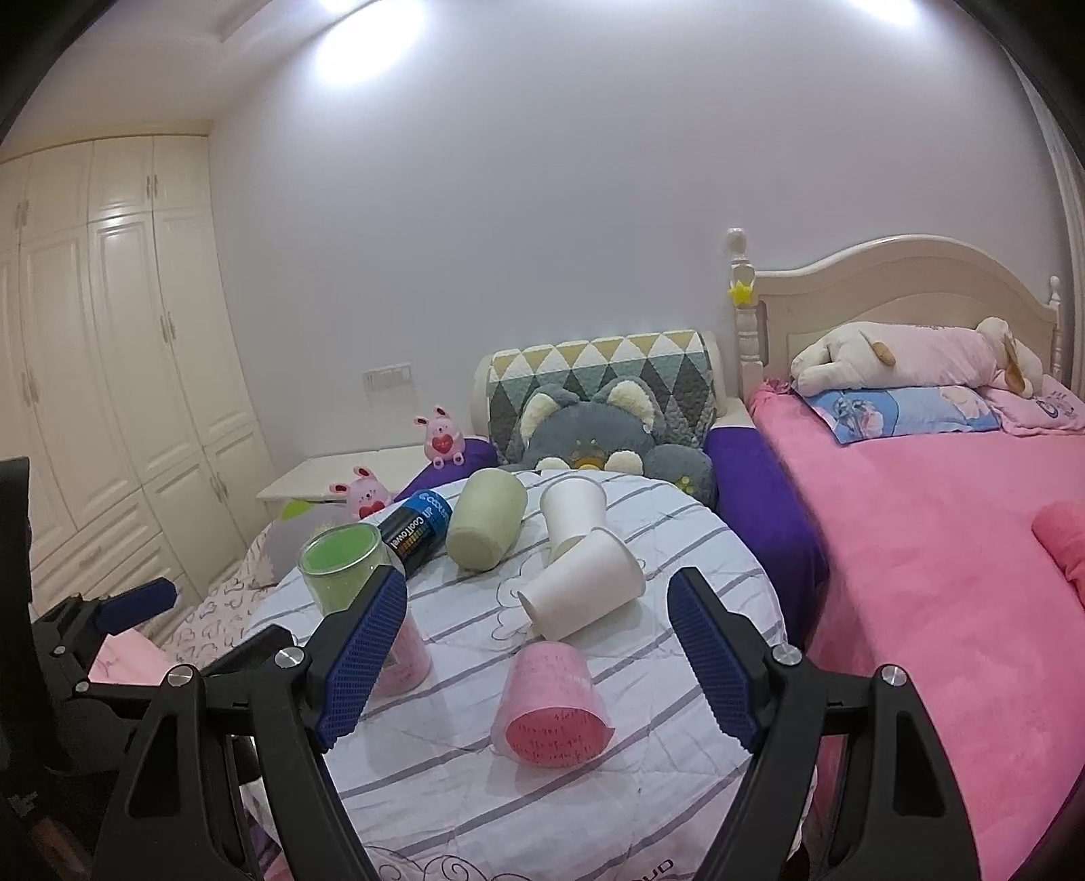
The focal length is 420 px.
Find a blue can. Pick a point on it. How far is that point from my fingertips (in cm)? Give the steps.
Where the fingertips would meet: at (539, 580), depth ~ 12.9 cm
Blue can: at (414, 533), depth ~ 44.3 cm
Ahead = object depth - fingertip depth = 44.3 - 12.9 = 31.4 cm
Right of the fingertips ~ -13.3 cm
Down from the fingertips ~ 3.9 cm
Distance = sqrt(ahead**2 + right**2 + down**2) = sqrt(31.4**2 + (-13.3)**2 + 3.9**2) = 34.3 cm
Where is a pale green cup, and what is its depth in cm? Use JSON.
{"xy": [485, 526], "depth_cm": 41.8}
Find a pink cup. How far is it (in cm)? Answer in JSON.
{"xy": [553, 705], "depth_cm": 20.0}
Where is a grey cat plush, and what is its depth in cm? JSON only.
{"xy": [597, 427], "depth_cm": 103.1}
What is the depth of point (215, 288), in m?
1.49
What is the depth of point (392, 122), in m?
1.05
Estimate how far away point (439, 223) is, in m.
1.21
